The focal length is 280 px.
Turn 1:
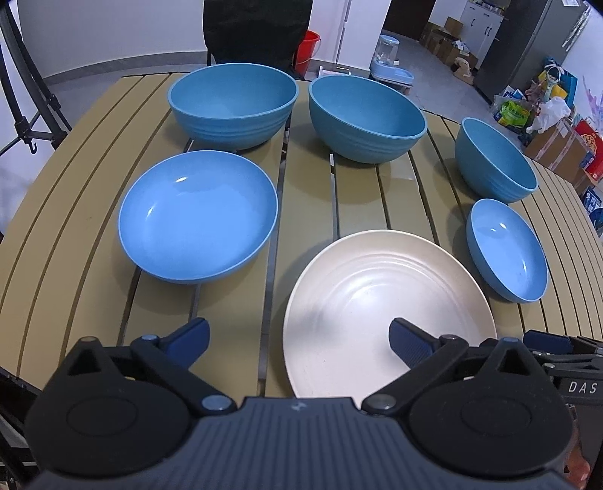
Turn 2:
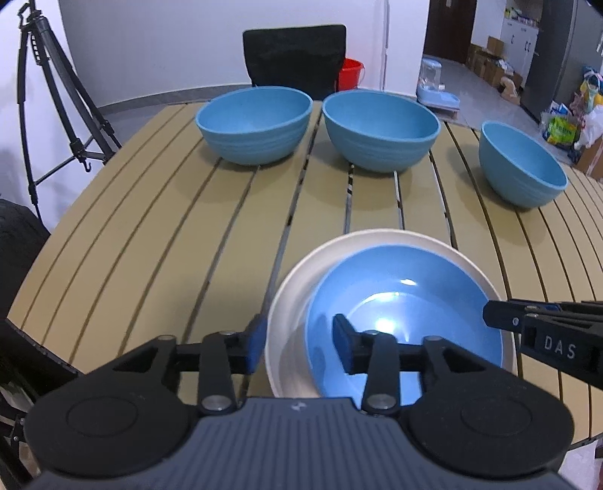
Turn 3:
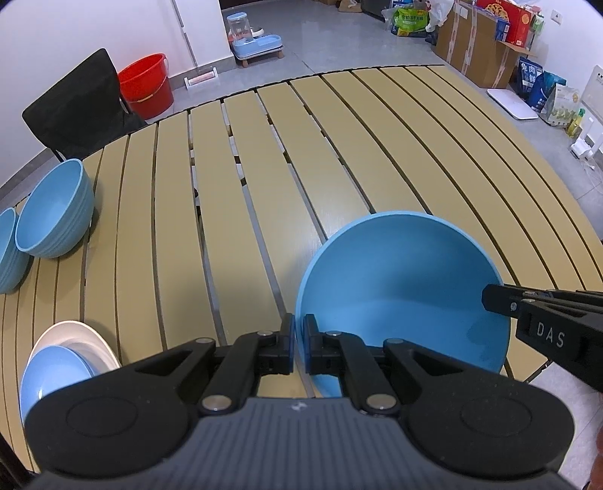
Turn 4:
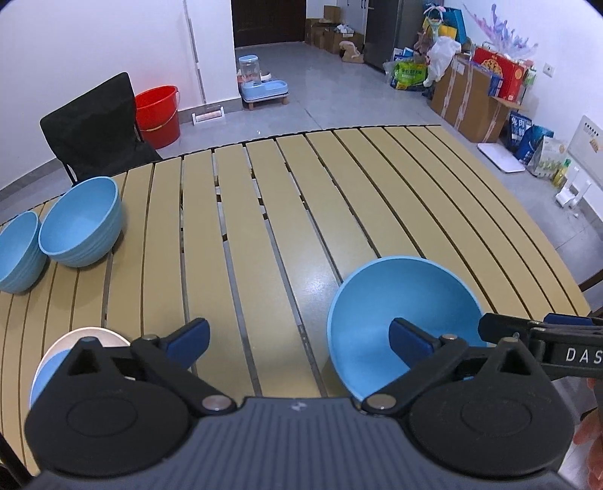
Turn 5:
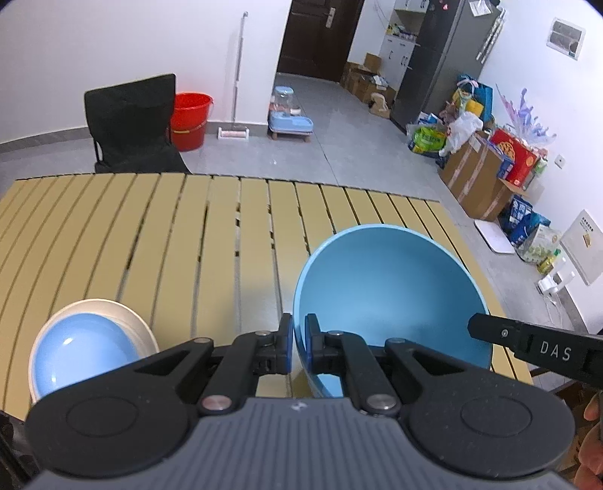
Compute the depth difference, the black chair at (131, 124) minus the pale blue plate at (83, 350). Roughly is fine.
It's 570 millimeters farther away.

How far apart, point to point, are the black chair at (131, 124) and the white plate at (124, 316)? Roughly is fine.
The distance is about 866 millimeters.

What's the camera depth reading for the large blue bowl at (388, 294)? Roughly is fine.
It's 220 millimeters away.

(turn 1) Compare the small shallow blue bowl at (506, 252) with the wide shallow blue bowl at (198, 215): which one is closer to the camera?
The wide shallow blue bowl, by the look of it.

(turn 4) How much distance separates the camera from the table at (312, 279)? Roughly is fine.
The camera is 322 millimeters from the table at (312, 279).

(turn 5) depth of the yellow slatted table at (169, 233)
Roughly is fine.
440 millimeters, roughly.

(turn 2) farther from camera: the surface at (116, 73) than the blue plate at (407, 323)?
Yes.

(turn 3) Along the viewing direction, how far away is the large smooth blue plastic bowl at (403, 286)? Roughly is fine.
Depth: 206 millimeters.

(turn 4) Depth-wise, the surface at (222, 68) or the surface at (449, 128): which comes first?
It looks like the surface at (222, 68) is nearer.

